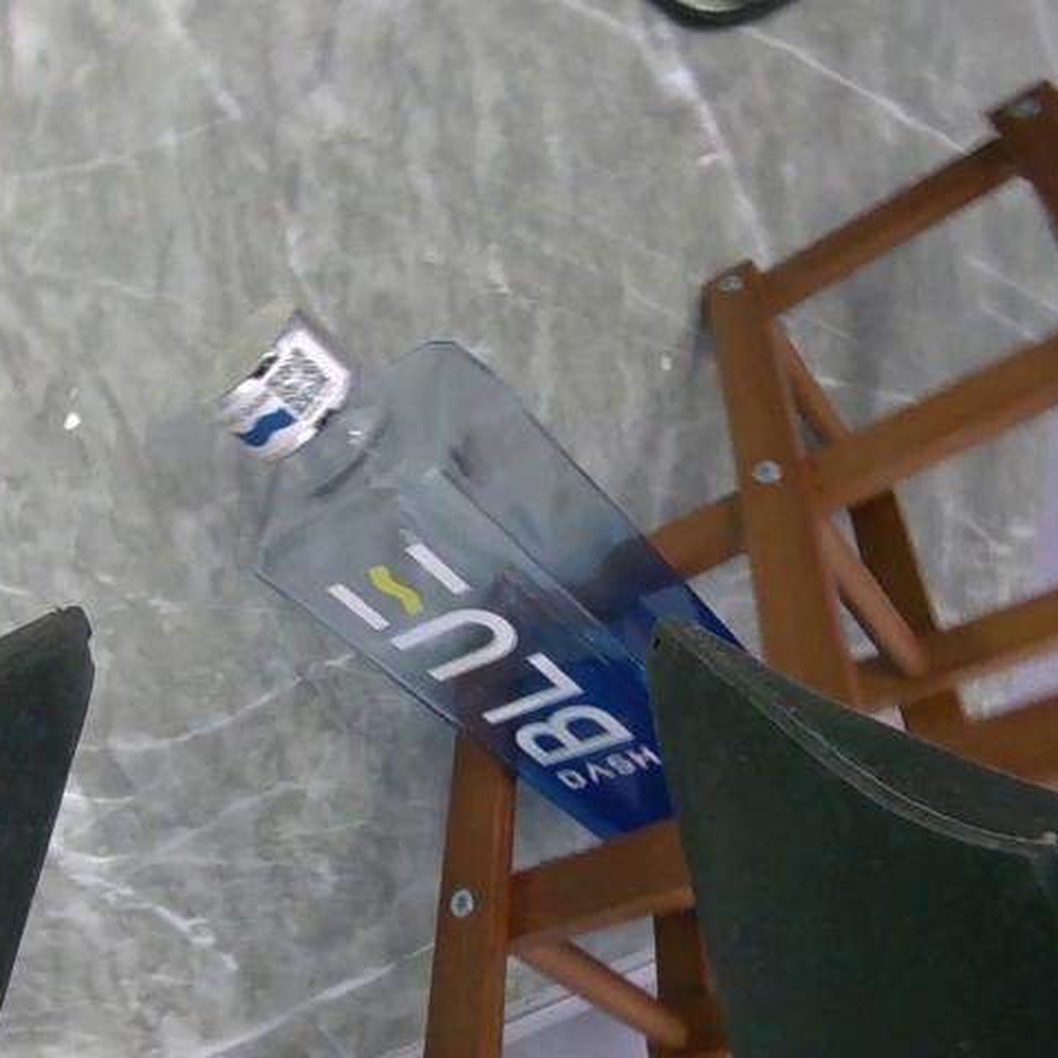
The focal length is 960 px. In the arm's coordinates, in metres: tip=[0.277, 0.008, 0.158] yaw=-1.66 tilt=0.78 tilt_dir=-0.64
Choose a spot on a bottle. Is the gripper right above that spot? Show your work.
Bottle: at (448, 541)
Going straight down, the gripper lands at: (140, 479)
Error right in the picture ≈ 0.046 m
Error up in the picture ≈ -0.001 m
Picture right, in the arm's axes = (cos(yaw), sin(yaw)) = (cos(-1.66), sin(-1.66)) = (-0.089, -0.996)
Picture up, in the arm's axes = (-sin(yaw), cos(yaw)) = (0.996, -0.089)
Move = error right · picture right + error up · picture up = 0.046 · (-0.089, -0.996) + (-0.001) · (0.996, -0.089) = (-0.005, -0.046) m
New position = tip + move = (0.277, 0.008) + (-0.005, -0.046) = (0.272, -0.038) m
Length of the move = √((-0.005)² + (-0.046)²) = 0.046 m
Lined up (within 0.02 m)? 0.046 ≥ 0.02, so no
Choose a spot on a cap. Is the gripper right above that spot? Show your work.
Cap: at (287, 397)
Going straight down, the gripper lands at: (140, 479)
Error right in the picture ≈ 0.015 m
Error up in the picture ≈ 0.031 m
Picture right, in the arm's axes = (cos(yaw), sin(yaw)) = (cos(-1.66), sin(-1.66)) = (-0.089, -0.996)
Picture up, in the arm's axes = (-sin(yaw), cos(yaw)) = (0.996, -0.089)
Move = error right · picture right + error up · picture up = 0.015 · (-0.089, -0.996) + 0.031 · (0.996, -0.089) = (0.030, -0.018) m
New position = tip + move = (0.277, 0.008) + (0.030, -0.018) = (0.307, -0.010) m
Length of the move = √(0.030² + (-0.018)²) = 0.035 m
Lined up (within 0.02 m)? 0.035 ≥ 0.02, so no
